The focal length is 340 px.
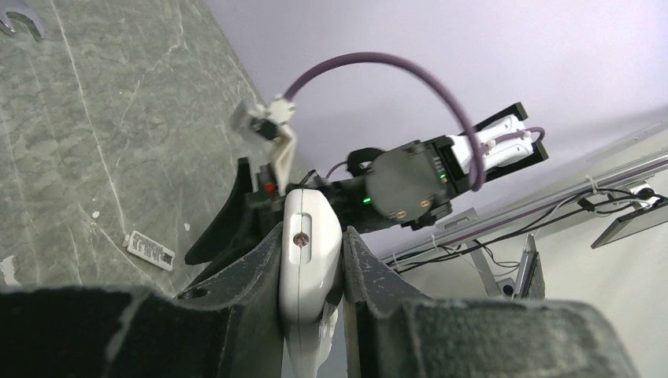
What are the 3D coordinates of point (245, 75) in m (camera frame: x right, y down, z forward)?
(-0.194, -0.255, 0.751)

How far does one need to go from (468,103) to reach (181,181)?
0.620m

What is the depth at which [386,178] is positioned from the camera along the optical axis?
0.834 ft

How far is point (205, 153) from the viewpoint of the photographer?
506 millimetres

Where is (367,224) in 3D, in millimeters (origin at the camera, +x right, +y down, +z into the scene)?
(29, 27, 285)

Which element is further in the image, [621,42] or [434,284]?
[434,284]

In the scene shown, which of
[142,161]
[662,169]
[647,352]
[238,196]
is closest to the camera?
[238,196]

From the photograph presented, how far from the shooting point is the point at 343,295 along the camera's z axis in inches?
4.33

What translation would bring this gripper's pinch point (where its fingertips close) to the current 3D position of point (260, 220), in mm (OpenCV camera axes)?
(-50, 6, 114)

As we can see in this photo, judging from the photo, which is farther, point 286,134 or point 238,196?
point 238,196

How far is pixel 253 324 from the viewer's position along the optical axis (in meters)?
0.073

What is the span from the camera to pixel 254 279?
0.087m

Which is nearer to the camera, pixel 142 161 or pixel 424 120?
pixel 142 161

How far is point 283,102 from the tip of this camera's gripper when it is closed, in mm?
153

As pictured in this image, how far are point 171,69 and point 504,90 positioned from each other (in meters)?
0.666

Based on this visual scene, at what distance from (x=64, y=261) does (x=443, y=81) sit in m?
0.720

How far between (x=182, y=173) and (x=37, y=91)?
166mm

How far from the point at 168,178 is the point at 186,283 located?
5.26 inches

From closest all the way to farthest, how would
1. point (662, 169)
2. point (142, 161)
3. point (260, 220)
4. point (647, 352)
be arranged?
point (260, 220), point (142, 161), point (662, 169), point (647, 352)

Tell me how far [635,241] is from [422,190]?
103.4cm

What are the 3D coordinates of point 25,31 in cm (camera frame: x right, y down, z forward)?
(-30.8, -16.0, 33.7)

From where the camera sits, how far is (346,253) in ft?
0.368

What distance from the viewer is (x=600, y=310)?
3.402ft

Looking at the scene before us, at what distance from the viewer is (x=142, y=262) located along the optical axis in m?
0.341

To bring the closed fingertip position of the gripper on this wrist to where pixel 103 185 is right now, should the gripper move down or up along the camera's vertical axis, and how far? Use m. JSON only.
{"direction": "up", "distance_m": 0.023}

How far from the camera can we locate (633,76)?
0.710 m

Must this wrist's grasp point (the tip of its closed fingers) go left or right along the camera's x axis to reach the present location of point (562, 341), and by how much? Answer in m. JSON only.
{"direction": "right", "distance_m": 0.028}
